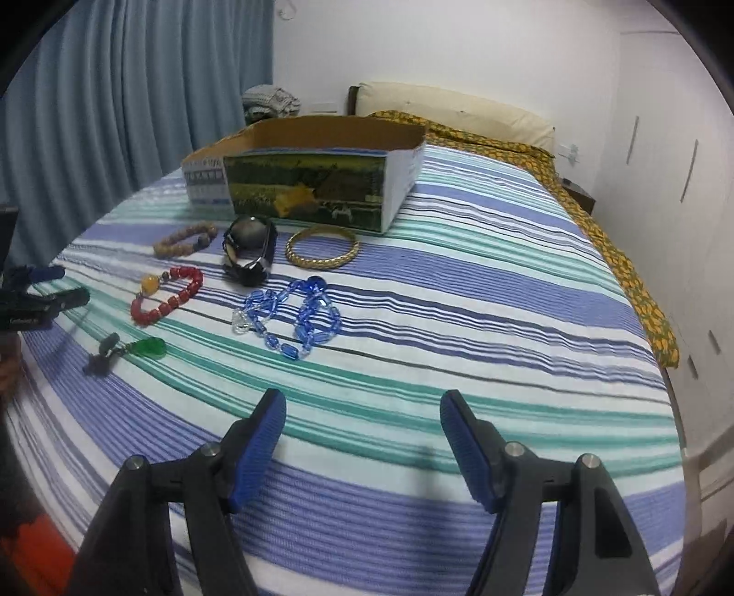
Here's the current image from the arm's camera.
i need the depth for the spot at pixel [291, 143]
40.4 cm

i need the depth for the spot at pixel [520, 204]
37.2 cm

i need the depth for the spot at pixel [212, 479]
6.1 cm

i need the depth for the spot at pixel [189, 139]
125.6 cm

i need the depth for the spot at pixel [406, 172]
25.3 cm

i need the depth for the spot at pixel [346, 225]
27.9 cm

